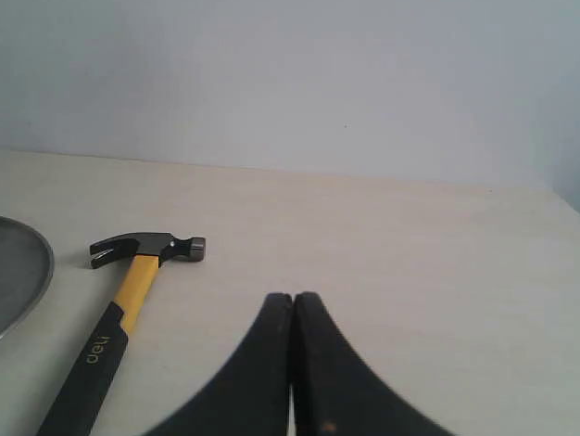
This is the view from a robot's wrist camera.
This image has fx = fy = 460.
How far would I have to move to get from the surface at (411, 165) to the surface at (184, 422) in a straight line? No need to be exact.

63 centimeters

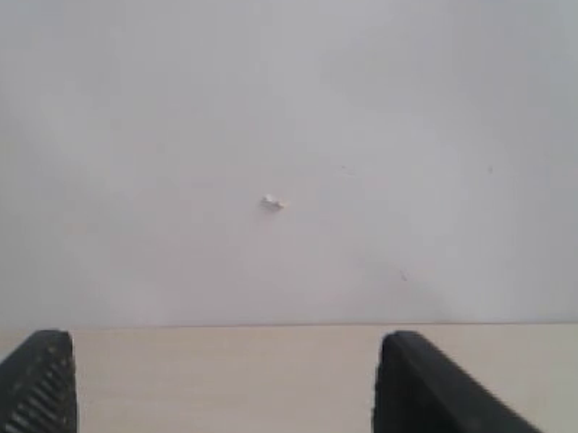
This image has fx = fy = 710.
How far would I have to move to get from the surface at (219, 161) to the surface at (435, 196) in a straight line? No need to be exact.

16 centimeters

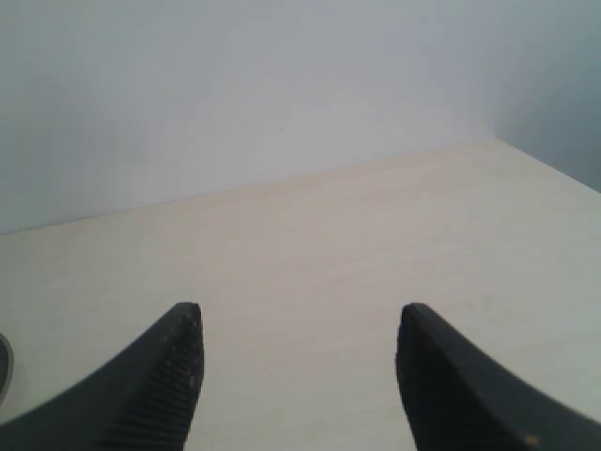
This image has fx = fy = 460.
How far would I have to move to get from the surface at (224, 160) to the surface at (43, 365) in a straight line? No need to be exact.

33 centimeters

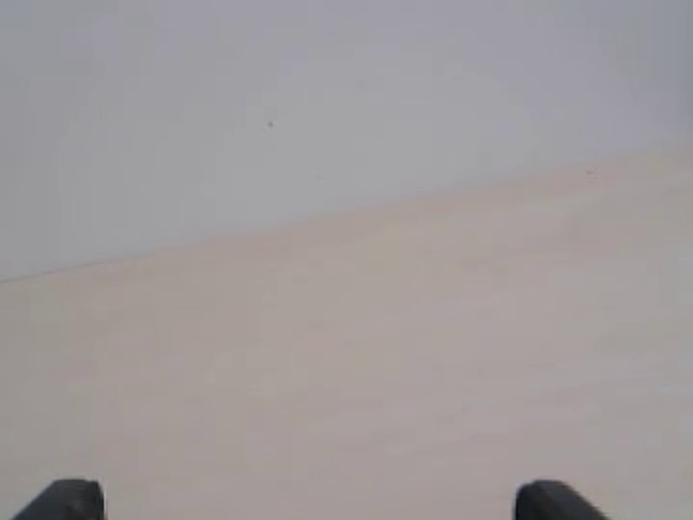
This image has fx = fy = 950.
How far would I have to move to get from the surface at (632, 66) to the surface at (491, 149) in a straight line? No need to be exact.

11 centimeters

